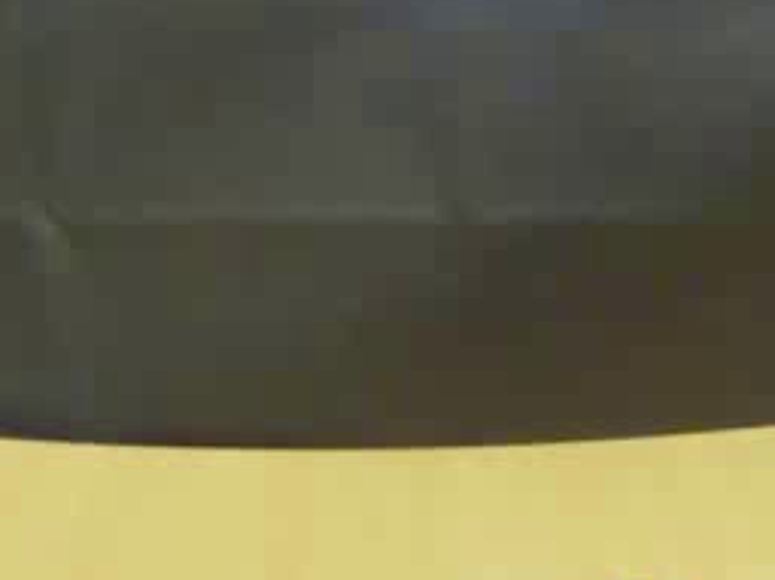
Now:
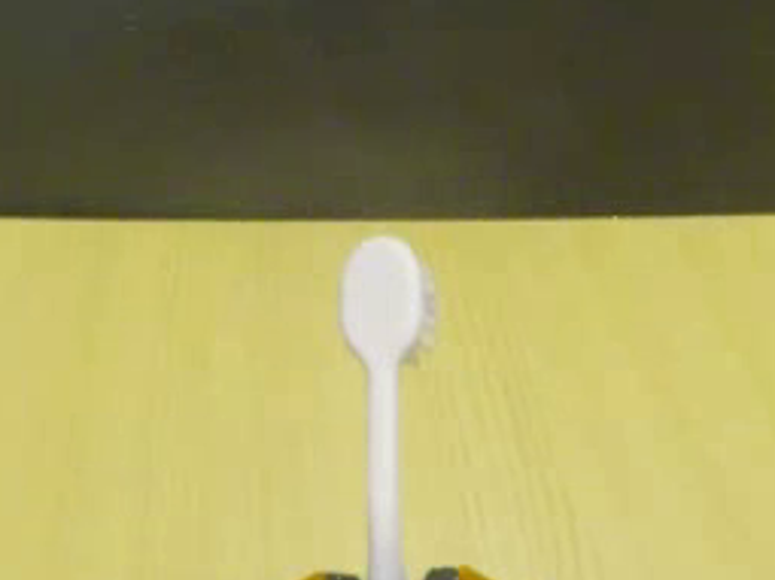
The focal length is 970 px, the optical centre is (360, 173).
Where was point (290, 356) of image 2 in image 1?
[449, 537]
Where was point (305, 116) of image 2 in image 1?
[444, 374]
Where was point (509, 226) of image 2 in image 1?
[592, 443]
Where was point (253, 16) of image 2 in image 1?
[406, 308]
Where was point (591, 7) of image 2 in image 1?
[634, 287]
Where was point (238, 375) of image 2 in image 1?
[402, 541]
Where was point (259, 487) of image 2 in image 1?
out of view
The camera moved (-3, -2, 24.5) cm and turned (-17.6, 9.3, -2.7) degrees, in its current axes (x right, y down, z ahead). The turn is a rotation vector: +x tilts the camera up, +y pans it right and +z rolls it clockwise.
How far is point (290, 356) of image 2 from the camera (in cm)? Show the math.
In image 1: (449, 537)
Lens distortion: too large to triangulate
Depth by eye ≈ 44.0 cm
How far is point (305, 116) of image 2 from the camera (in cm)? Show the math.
In image 1: (444, 374)
Lens distortion: too large to triangulate
Depth by eye ≈ 52.5 cm
